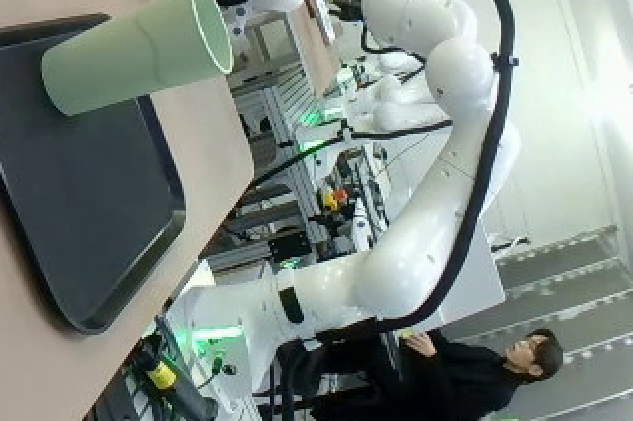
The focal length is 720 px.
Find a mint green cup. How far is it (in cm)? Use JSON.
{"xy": [162, 46], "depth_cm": 58.7}
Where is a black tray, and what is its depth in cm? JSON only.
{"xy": [86, 182], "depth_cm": 65.8}
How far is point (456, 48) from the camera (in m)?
1.104
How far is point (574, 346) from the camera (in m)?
4.406
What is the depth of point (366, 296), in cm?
104.7
